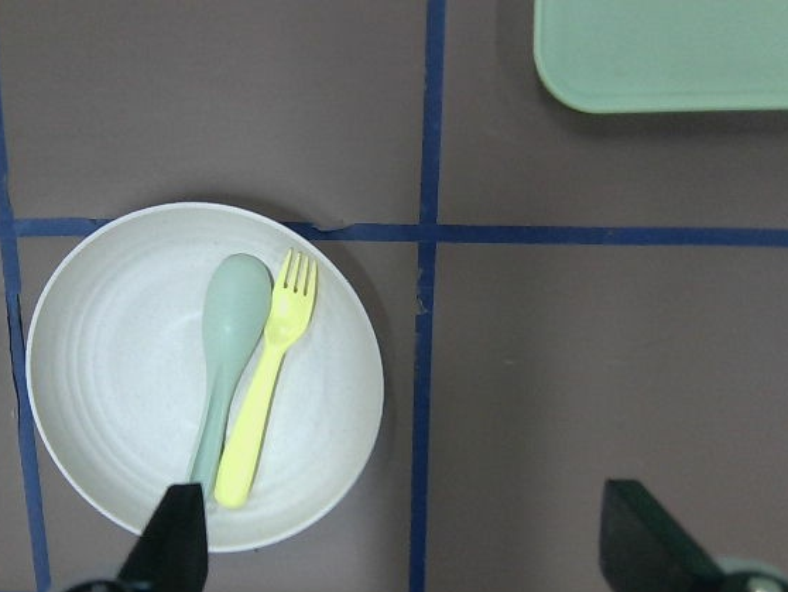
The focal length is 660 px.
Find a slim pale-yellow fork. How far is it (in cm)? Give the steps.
Position in the image: (297, 279)
Edge pixels: (229, 506), (306, 256)
Size in the image = sqrt((306 - 229)**2 + (506 - 256)**2) = 262 px
True size ~ 15.5 cm
Distance = focal length * true size / size in the image = 660 * 15.5 / 262 = 39.0 cm
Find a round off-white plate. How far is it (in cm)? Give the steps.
Position in the image: (115, 360)
Edge pixels: (28, 334), (381, 415)
Size in the image = sqrt((381 - 28)**2 + (415 - 334)**2) = 362 px
True size ~ 19.6 cm
Distance = focal length * true size / size in the image = 660 * 19.6 / 362 = 35.7 cm
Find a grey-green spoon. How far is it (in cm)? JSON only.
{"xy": [237, 296], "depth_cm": 36.4}
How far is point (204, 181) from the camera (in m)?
0.37
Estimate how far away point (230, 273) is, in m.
0.36
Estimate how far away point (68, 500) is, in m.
0.41
